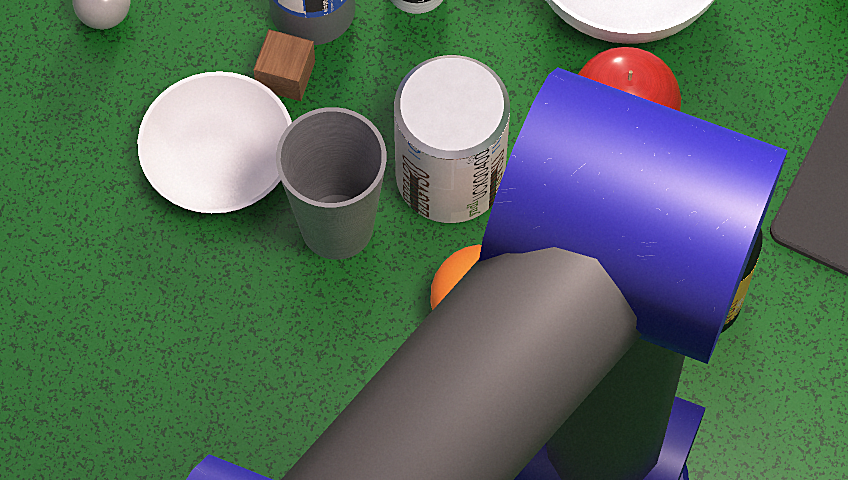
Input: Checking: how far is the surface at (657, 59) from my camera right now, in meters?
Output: Its depth is about 1.56m.
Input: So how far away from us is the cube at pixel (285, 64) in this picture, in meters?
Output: About 1.59m.
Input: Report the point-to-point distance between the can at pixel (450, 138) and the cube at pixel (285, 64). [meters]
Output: Best guess: 0.16m.
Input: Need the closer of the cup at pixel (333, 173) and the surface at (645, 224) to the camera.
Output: Should be the surface at (645, 224).
